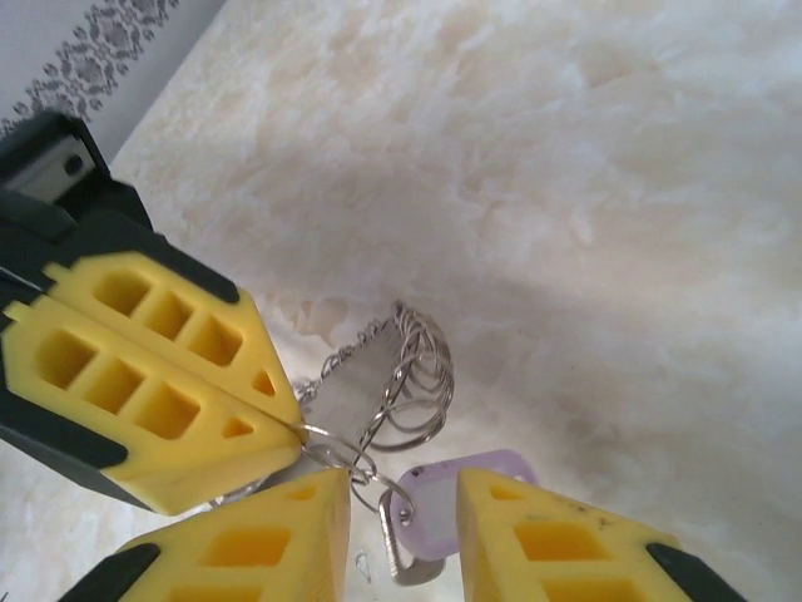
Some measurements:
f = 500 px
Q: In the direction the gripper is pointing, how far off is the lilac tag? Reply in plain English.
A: Ignoring sideways offset, the lilac tag is ahead of the fingertips along the gripper's pointing direction by 0.5 inches.
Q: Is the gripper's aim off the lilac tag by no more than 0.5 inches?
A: No
